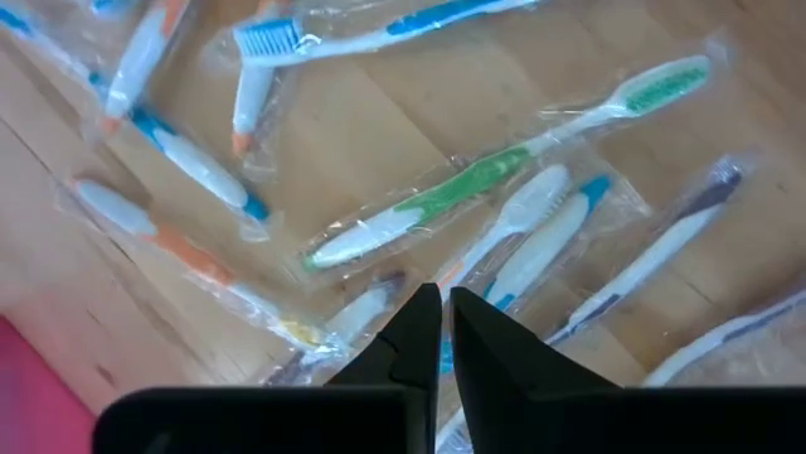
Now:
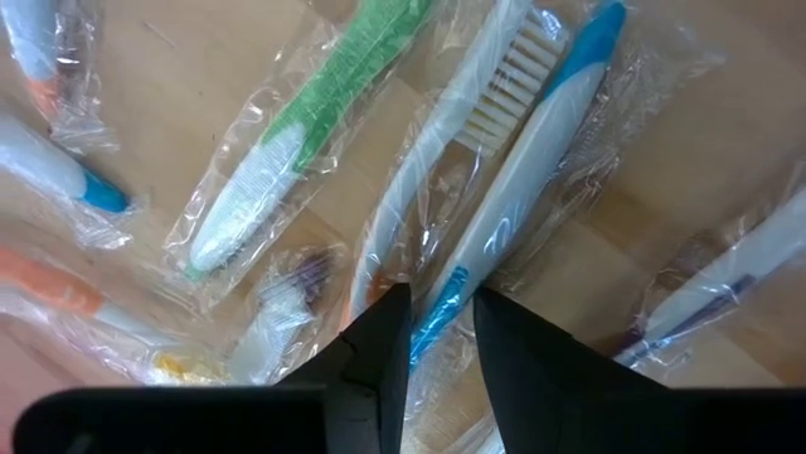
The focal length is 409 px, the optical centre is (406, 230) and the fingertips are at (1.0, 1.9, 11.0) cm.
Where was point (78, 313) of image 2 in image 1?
[216, 280]
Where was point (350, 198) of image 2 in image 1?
[433, 250]
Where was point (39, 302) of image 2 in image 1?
[195, 273]
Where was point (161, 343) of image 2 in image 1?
[275, 308]
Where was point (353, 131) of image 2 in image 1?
[450, 219]
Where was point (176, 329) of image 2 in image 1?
[285, 302]
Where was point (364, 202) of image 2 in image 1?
[443, 253]
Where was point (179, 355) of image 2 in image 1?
[287, 320]
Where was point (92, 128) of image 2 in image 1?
[265, 168]
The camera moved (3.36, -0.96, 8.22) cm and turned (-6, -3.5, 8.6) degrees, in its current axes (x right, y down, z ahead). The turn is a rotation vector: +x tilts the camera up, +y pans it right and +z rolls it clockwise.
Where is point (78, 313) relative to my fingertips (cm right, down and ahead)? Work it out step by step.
Match in image 1: (216, 280)
Lens distortion: small
Corrected for the turn = (216, 280) rotated by (6, 3.5, -8.6) degrees = (253, 261)
Disparity in x = 253 − 78 = 175 px
Pixels from centre = 253 − 406 = -153 px
Depth = (focal length × move right − pixels from centre × move ahead) / disparity = (409 × 3.36 − (-153) × 8.22) / 175 = (1374.24 − (-1257.66)) / 175 = 2631.9 / 175 = 15.0 cm
Right of the camera ≈ -12.2 cm
Down from the camera ≈ 3.1 cm
Offset = (right, down, depth) − fingertips = (-12.2, 3.1, 15.0) − (1.0, 1.9, 11.0) = (-13.2, 1.2, 4.0) cm
If I closed now, would that point be between the fingertips? no
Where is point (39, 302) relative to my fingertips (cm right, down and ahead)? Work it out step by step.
Match in image 1: (195, 273)
Lens distortion: small
Corrected for the turn = (195, 273) rotated by (6, 3.5, -8.6) degrees = (233, 258)
Disparity in x = 233 − 39 = 194 px
Pixels from centre = 233 − 406 = -173 px
Depth = (focal length × move right − pixels from centre × move ahead) / disparity = (409 × 3.36 − (-173) × 8.22) / 194 = (1374.24 − (-1422.06)) / 194 = 2796.3 / 194 = 14.4 cm
Right of the camera ≈ -13.1 cm
Down from the camera ≈ 2.5 cm
Offset = (right, down, depth) − fingertips = (-13.1, 2.5, 14.4) − (1.0, 1.9, 11.0) = (-14.1, 0.6, 3.4) cm
If I closed now, would that point be between the fingertips? no
